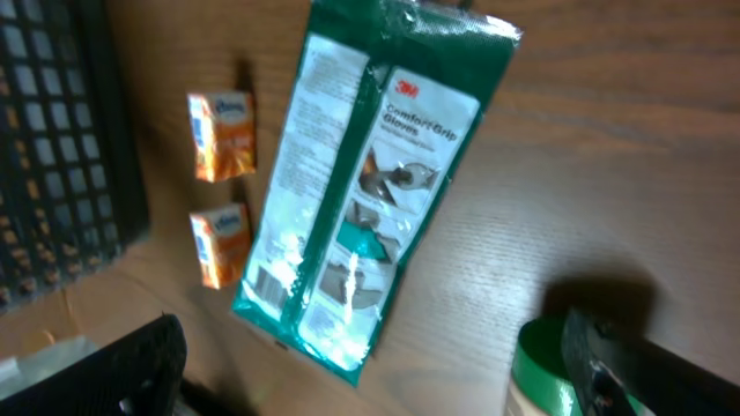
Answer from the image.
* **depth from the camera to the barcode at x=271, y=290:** 33cm
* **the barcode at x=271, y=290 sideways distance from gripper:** left: 9cm
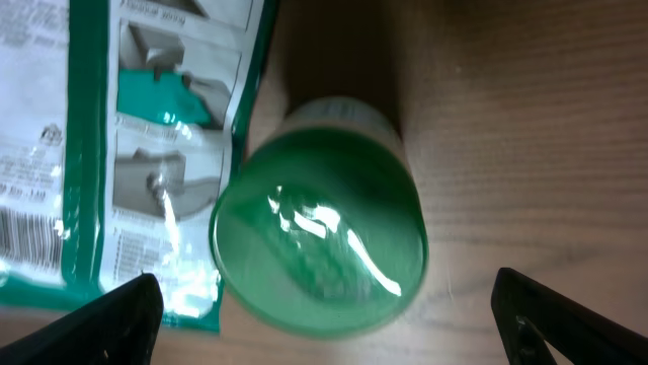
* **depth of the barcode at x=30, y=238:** 17cm
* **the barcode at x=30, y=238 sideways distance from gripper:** left: 15cm
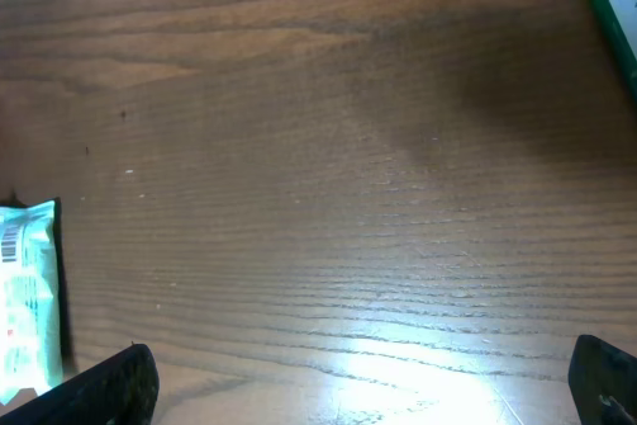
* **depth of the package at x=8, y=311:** 27cm
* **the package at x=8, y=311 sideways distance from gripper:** left: 23cm
